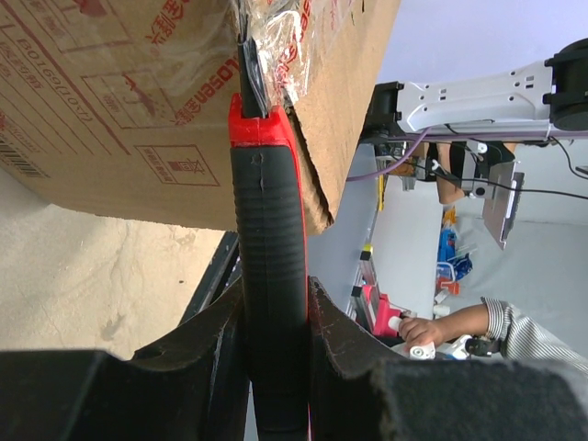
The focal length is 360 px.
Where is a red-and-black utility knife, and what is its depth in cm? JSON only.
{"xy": [264, 158], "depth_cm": 8.3}
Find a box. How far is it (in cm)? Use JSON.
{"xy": [117, 89], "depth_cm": 11.8}
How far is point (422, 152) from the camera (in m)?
1.200
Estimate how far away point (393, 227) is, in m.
3.000
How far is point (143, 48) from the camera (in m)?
0.101
